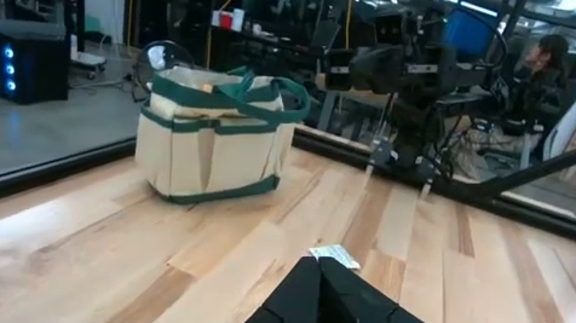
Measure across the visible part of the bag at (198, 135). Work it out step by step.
Physical size ~ 19.1 cm
Endpoints: (139, 133), (291, 139)
Size in pixels = sqrt((291 - 139)**2 + (139 - 133)**2) = 152 px
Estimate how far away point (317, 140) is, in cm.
87.6
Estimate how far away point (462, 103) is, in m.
0.671
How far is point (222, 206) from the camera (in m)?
0.508
